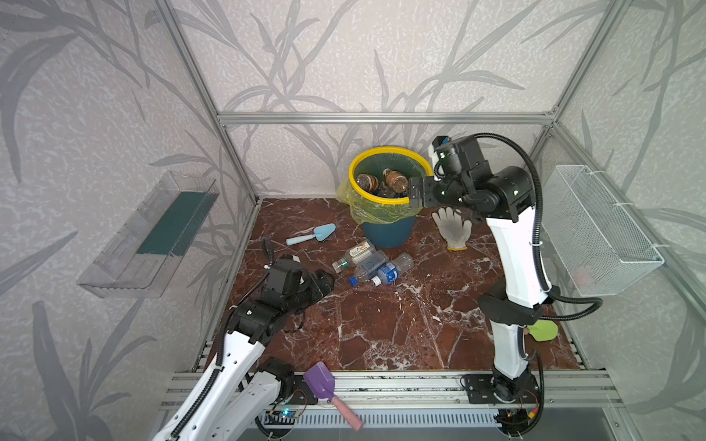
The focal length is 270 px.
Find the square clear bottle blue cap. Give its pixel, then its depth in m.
(363, 271), 0.941 m
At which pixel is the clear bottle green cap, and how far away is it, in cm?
(366, 247), 98.9 cm
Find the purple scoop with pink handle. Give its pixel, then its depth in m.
(318, 377), 0.761 m
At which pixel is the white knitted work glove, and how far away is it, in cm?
(455, 232), 110.5 cm
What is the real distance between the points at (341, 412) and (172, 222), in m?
0.669
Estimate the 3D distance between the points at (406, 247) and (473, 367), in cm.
45.5
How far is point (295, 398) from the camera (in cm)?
73.0
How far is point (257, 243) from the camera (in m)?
1.090
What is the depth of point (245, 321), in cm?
49.8
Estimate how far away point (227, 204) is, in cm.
107.7
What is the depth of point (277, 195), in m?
1.283
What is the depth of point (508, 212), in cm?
41.2
